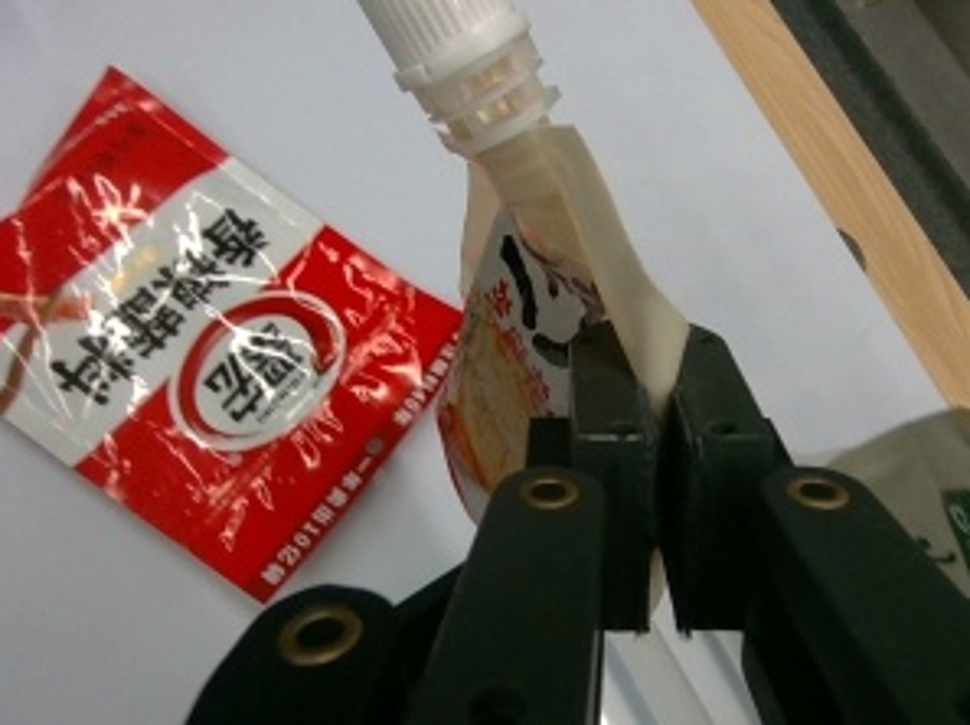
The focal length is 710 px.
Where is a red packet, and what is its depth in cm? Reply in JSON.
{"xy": [161, 318], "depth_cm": 32.2}
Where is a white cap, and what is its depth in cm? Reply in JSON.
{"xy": [445, 14], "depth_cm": 8.7}
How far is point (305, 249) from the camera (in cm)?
35.7
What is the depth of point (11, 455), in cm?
29.5
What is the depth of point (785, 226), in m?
0.451
